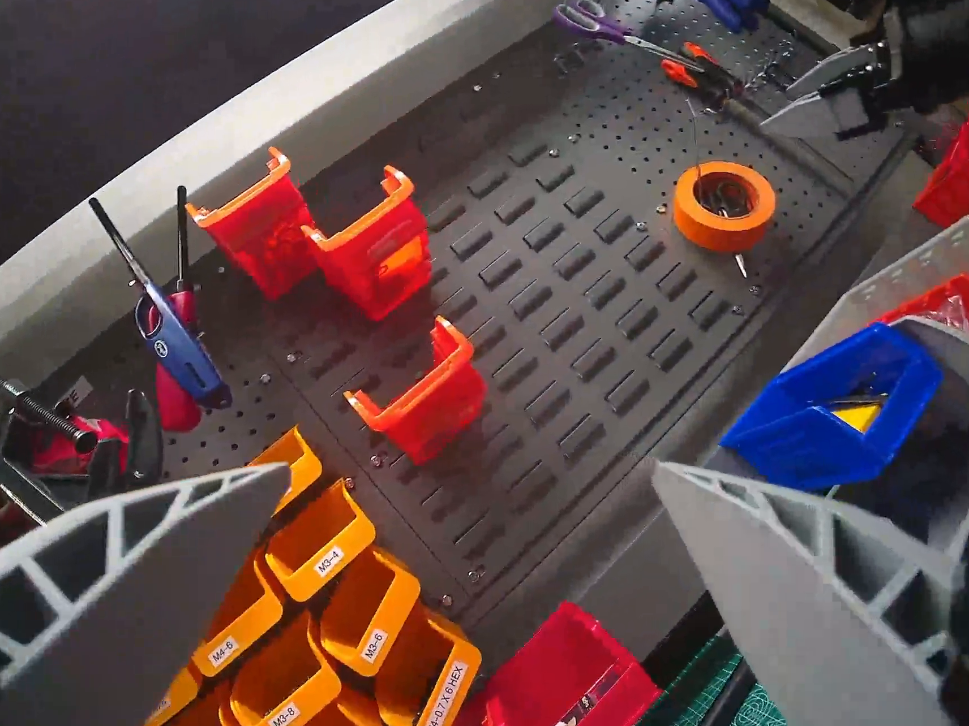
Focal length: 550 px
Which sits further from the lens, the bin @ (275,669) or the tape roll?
The tape roll.
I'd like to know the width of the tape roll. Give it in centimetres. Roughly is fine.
11cm.
